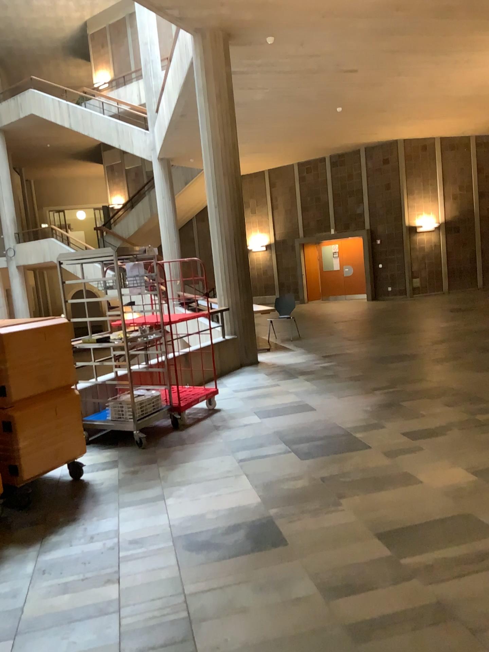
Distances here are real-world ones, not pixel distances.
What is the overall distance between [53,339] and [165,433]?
152cm

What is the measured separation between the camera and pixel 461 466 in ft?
12.2

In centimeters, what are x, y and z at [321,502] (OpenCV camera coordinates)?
(47, 111, 340)

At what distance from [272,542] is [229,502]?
611 mm

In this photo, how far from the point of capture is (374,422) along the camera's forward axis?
15.6 ft

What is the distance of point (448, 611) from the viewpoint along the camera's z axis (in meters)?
2.28

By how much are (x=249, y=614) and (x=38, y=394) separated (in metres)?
2.19

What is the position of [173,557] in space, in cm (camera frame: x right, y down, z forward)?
(-38, 124, 289)

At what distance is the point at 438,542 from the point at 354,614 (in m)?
0.73

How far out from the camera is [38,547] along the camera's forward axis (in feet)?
10.3

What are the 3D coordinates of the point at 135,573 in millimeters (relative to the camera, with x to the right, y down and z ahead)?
(-565, 1273, 2773)

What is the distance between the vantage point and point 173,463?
169 inches

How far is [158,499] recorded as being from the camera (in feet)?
12.0

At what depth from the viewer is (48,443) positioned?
12.7 ft

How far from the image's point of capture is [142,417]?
16.4 feet

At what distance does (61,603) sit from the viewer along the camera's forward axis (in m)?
2.59
